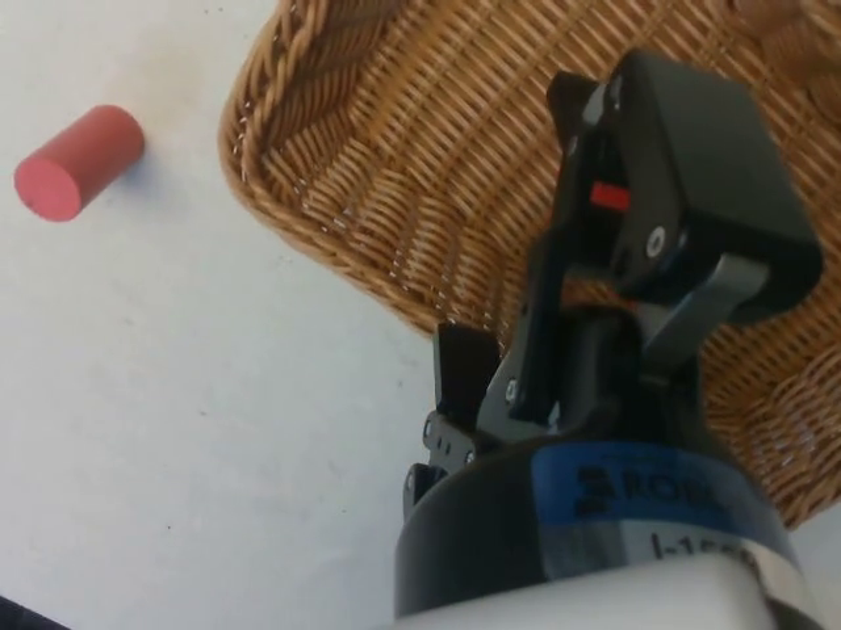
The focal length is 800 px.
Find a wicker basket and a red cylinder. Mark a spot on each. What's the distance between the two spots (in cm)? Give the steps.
Wicker basket: at (396, 171), depth ≈ 34.4 cm
Red cylinder: at (80, 163), depth ≈ 32.5 cm
Offset in the image plane ≈ 12.6 cm
Depth offset = 34.4 - 32.5 = 1.9 cm
Total distance = sqrt(offset in the image plane^2 + depth offset^2) = sqrt(12.6^2 + 1.9^2) = 12.7 cm
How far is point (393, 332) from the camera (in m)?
0.413
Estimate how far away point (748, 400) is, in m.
0.384
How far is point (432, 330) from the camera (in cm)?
32.4
